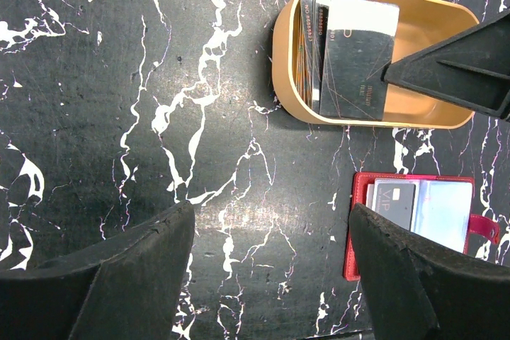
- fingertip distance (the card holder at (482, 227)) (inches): 11
